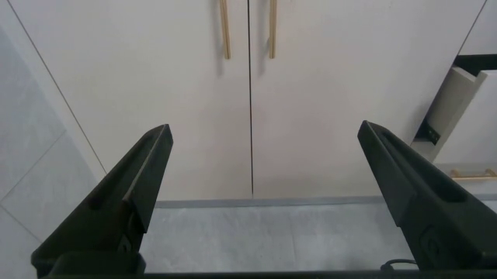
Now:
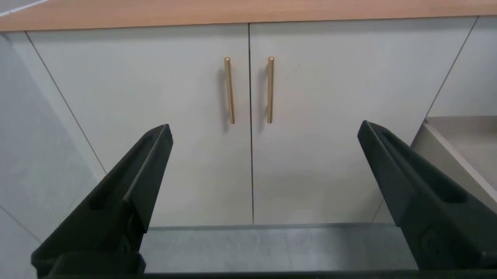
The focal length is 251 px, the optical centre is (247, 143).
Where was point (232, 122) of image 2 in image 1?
[227, 58]
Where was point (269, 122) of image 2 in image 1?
[271, 59]
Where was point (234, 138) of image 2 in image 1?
[230, 83]
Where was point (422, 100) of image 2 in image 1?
[453, 32]
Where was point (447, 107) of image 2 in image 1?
[483, 43]
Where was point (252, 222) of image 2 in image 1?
[252, 196]
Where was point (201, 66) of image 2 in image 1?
out of view
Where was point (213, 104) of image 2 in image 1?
[204, 35]
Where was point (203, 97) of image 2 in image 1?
[193, 25]
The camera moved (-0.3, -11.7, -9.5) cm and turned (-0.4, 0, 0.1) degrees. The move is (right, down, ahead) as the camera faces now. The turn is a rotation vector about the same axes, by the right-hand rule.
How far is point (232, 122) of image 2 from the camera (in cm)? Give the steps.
In image 1: (227, 58)
Lens distortion: small
With the camera's turn undone = (227, 58) rotated by (0.4, 0, -0.1) degrees = (227, 56)
Shift in y = 56 - 122 = -66 px
Pixels from centre = 56 - 143 = -87 px
Depth = (focal length * move down - pixels from centre * move ahead) / shift = (251 * (-11.7) - (-87) * (-9.5)) / (-66) = (-2936.7 - 826.5) / (-66) = -3763.2 / (-66) = 57.0 cm
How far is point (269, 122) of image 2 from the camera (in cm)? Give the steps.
In image 1: (271, 59)
Lens distortion: small
With the camera's turn undone = (271, 59) rotated by (0.4, 0, -0.1) degrees = (271, 57)
Shift in y = 57 - 122 = -65 px
Pixels from centre = 57 - 143 = -86 px
Depth = (focal length * move down - pixels from centre * move ahead) / shift = (251 * (-11.7) - (-86) * (-9.5)) / (-65) = (-2936.7 - 817) / (-65) = -3753.7 / (-65) = 57.7 cm
